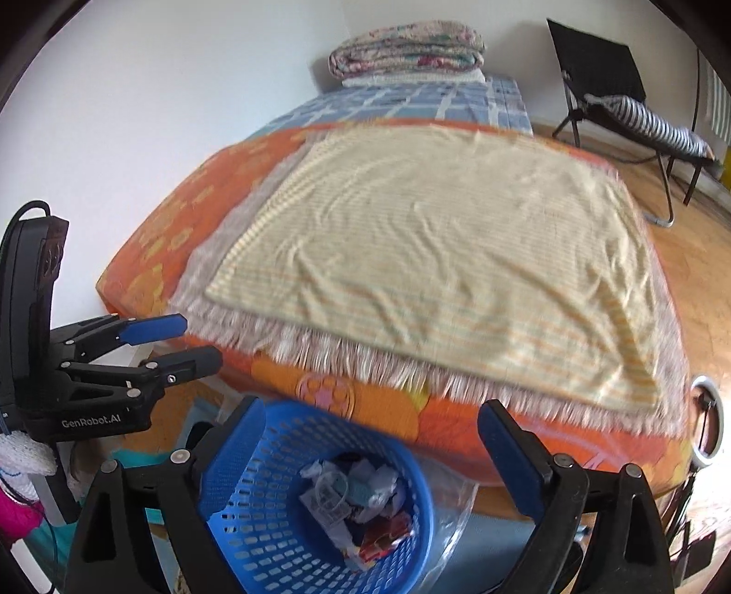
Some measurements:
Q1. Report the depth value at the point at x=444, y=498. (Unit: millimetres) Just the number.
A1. 380

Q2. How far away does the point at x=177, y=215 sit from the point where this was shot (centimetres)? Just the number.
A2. 55.8

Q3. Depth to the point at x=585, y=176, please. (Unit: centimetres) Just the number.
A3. 34.7

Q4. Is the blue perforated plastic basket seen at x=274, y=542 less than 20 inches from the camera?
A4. yep

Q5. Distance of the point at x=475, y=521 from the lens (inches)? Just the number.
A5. 13.4

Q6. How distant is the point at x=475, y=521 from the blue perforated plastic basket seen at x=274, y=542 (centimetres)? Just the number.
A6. 32.5

